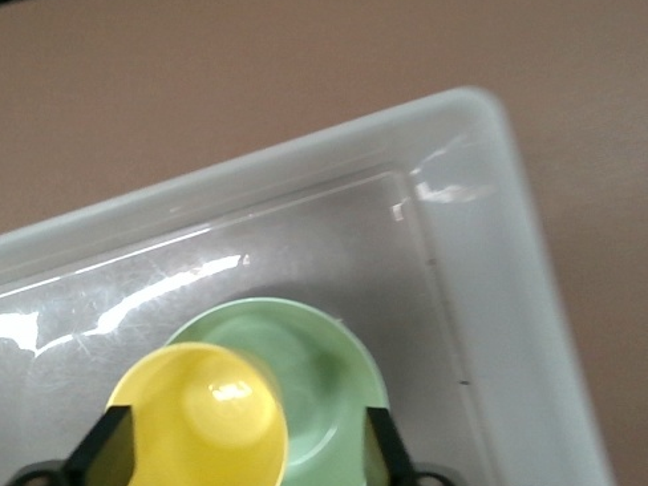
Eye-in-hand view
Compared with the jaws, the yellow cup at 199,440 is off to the left.
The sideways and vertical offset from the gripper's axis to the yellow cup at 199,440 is 3.4 cm to the left and 5.0 cm down.
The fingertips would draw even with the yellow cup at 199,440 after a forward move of 11.4 cm.
